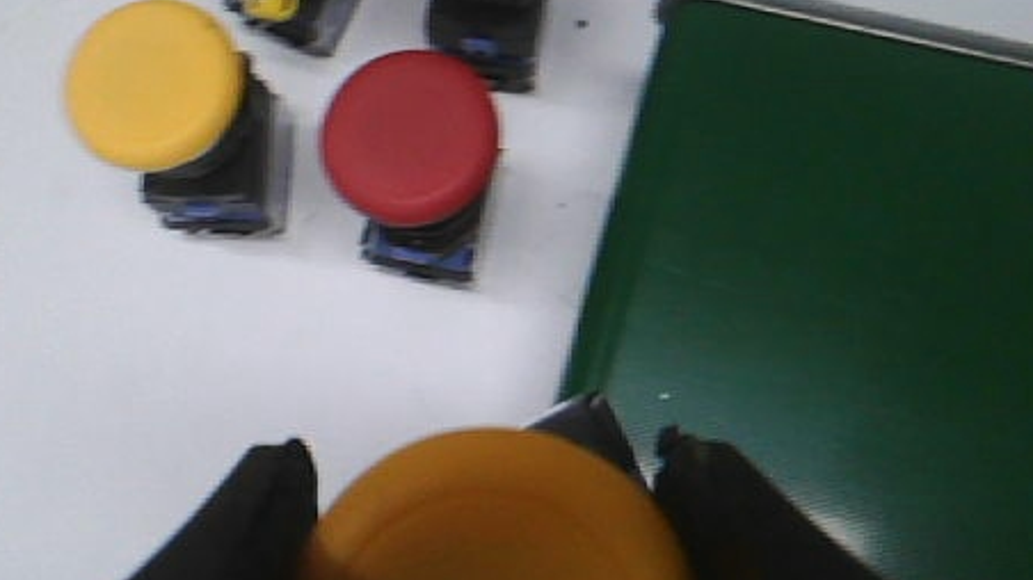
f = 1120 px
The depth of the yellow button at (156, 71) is 0.241 m.
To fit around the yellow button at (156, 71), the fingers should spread 0.037 m.
